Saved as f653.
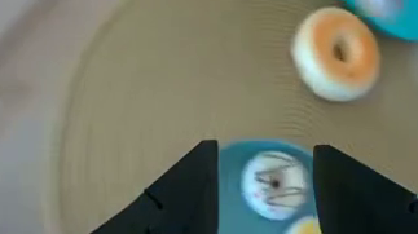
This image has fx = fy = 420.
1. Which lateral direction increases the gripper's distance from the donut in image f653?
Left
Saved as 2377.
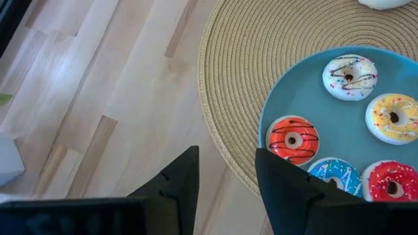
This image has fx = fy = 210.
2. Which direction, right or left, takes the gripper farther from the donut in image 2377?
Left
